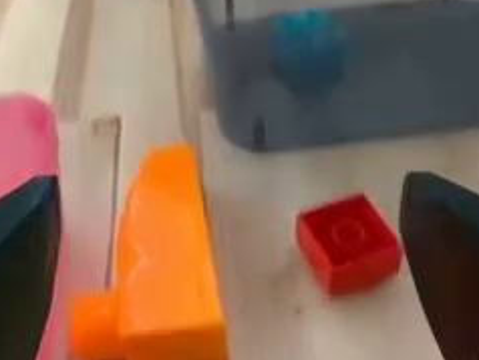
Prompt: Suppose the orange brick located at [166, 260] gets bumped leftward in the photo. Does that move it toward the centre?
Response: no

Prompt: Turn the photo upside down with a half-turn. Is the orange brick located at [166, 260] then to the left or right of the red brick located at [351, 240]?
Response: right

